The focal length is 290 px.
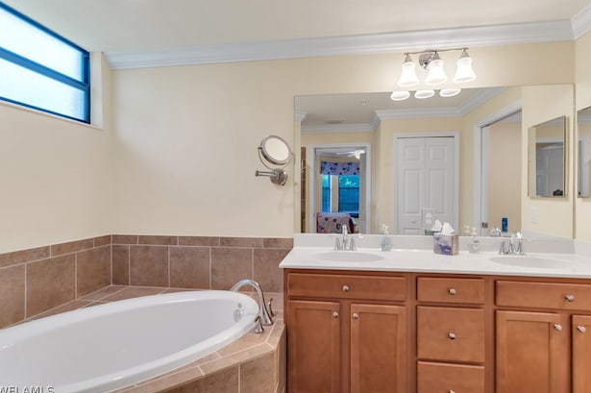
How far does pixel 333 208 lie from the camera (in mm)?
2218

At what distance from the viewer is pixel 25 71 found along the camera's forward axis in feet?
5.98

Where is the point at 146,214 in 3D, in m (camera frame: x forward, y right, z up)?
(2.36, -1.23, -0.15)

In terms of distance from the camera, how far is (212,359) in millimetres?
1288

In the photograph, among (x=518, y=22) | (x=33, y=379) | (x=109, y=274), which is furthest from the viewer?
(x=109, y=274)

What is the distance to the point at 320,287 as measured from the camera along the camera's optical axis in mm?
1689

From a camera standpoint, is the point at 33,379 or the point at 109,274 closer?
the point at 33,379

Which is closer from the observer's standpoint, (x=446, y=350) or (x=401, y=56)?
(x=446, y=350)

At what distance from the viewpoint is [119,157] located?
2378mm

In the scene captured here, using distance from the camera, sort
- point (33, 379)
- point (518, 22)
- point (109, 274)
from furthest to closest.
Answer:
point (109, 274) → point (518, 22) → point (33, 379)

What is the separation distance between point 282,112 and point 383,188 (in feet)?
3.17

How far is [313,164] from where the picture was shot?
87.8 inches

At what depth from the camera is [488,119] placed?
6.73 feet

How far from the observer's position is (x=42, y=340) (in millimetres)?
1534

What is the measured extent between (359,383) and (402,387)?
0.76 feet

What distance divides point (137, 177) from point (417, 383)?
7.98 feet

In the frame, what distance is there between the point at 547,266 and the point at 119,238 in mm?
3081

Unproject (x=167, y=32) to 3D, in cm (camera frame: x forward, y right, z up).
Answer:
(199, -89, 114)

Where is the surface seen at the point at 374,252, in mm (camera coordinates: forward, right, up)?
(2068, 564, -399)

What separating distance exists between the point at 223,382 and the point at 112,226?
176 cm

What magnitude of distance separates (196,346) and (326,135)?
1.63 metres

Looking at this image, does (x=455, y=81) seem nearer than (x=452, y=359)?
No

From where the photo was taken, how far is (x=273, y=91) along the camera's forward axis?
2.21 metres
